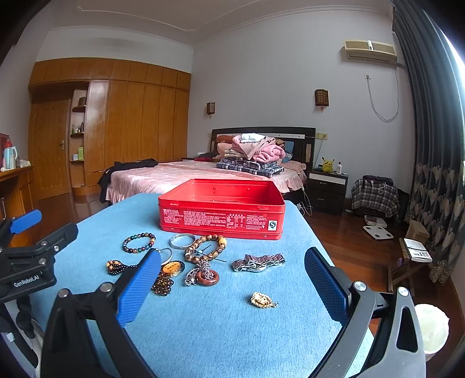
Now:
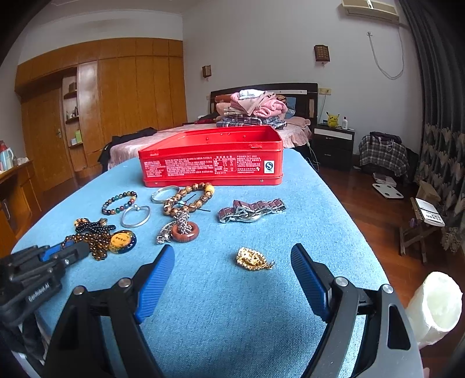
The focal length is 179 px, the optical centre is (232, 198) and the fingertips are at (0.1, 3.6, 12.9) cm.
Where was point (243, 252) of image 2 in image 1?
[256, 295]
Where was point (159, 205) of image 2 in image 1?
[179, 251]
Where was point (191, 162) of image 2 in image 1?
[207, 216]
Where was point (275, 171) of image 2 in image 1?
[277, 229]
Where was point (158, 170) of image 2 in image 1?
[176, 218]
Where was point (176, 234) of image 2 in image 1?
[202, 279]
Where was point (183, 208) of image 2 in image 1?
[203, 257]
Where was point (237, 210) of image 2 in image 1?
[248, 263]
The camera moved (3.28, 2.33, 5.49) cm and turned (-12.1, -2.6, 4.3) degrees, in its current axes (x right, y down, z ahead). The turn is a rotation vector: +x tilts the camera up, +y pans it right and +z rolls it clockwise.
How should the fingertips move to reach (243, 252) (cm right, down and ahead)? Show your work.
Match in image 1: (256, 295)
Lens distortion: too large to triangulate
Estimated depth ≈ 14.3 cm
Right of the camera = (x - centre x) × depth / focal length = (243 - 232) × 14.3 / 179 = 0.9 cm
Down from the camera = (y - centre y) × depth / focal length = (252 - 198) × 14.3 / 179 = 4.3 cm
From the fingertips = (right, down, depth) - fingertips = (0.9, 4.3, 14.3) - (0.1, 3.6, 12.9) = (0.8, 0.7, 1.4) cm
Is that point where the fingertips would close? maybe
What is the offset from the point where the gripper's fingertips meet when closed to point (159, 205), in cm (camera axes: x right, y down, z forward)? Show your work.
Match in image 1: (179, 251)
Lens distortion: small
With the camera's turn undone = (179, 251) rotated by (12.1, 2.6, -4.3) degrees = (192, 215)
Parallax in x = 192 - 159 = 33 px
Pixels from centre = 192 - 232 = -40 px
Depth = (focal length × move right - pixels from centre × move ahead) / parallax = (179 × 3.28 - (-40) × 5.49) / 33 = (587.12 - (-219.6)) / 33 = 806.72 / 33 = 24.4 cm
Right of the camera ≈ -10.6 cm
Down from the camera ≈ 1.1 cm
From the fingertips = (right, down, depth) - fingertips = (-10.6, 1.1, 24.4) - (0.1, 3.6, 12.9) = (-10.7, -2.5, 11.5) cm
Is that point where the fingertips would close? no
